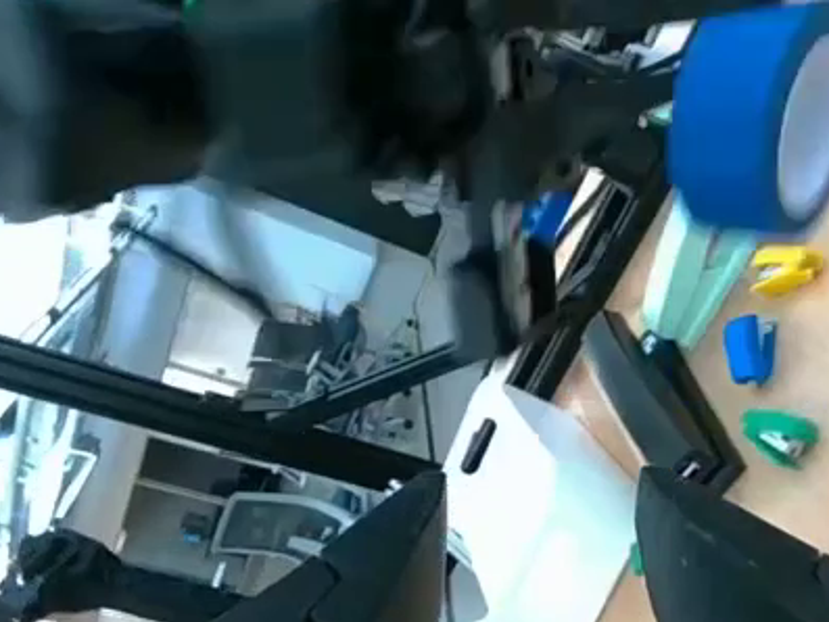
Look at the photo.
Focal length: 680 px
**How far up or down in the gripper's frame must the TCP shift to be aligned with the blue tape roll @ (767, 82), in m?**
0.066 m up

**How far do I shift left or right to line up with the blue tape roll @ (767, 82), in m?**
0.059 m right

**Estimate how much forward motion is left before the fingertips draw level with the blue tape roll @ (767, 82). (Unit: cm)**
7.9 cm

